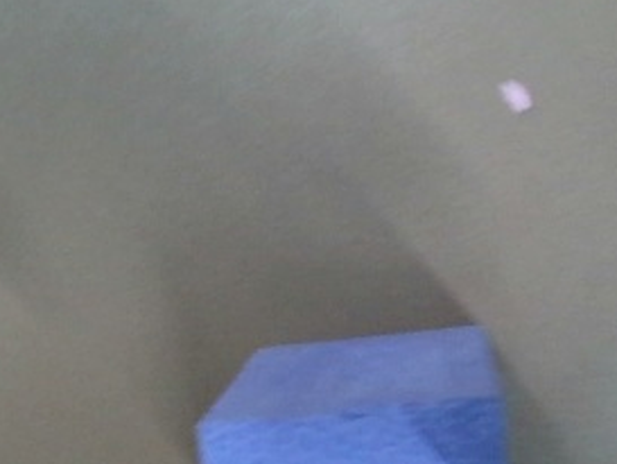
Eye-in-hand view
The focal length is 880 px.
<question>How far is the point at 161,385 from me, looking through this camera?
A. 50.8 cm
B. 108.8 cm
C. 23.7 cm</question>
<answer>C</answer>
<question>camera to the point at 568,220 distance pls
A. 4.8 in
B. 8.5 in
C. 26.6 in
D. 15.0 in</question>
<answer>B</answer>
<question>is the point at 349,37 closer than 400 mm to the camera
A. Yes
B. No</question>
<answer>A</answer>
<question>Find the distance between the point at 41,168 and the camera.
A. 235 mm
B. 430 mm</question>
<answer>A</answer>
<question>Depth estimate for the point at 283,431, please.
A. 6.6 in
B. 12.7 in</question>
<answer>A</answer>
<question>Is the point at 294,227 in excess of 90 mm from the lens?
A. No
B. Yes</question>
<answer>B</answer>
